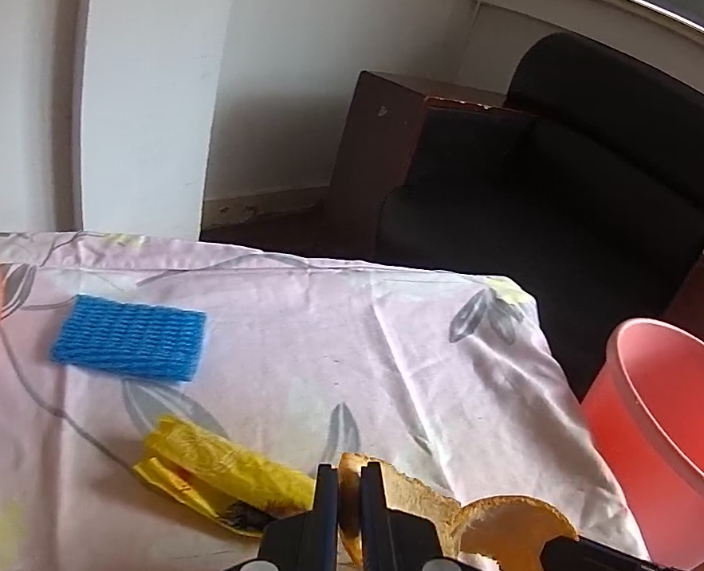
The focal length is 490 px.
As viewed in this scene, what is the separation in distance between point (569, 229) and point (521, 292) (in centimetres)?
74.4

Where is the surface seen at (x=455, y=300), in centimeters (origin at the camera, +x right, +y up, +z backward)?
(8.1, -1.1, -38.1)

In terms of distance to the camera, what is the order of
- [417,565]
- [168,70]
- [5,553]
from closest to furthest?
[417,565] → [5,553] → [168,70]

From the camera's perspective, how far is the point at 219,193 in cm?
133.6

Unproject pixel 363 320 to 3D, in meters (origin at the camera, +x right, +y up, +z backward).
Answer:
(0.008, -0.025, -0.346)

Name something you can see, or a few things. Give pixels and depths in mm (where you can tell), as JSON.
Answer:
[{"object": "blue foam net", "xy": [130, 339]}, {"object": "black armchair", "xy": [578, 190], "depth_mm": 1099}, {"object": "yellow wrapper", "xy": [219, 477], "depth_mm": 199}, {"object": "pink bin", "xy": [690, 453]}]

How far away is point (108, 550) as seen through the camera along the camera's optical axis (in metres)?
0.17

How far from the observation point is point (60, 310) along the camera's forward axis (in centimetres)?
28.1

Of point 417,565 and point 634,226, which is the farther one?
point 634,226

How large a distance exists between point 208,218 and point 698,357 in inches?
47.32

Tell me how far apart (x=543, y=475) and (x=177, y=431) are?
212mm

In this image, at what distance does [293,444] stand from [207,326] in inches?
3.98

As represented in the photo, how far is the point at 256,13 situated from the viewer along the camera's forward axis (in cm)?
107.3

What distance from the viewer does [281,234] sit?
138.8 centimetres

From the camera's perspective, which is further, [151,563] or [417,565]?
[151,563]

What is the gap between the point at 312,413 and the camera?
0.27m

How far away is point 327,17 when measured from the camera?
1.20 meters

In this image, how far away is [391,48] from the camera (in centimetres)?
140.6
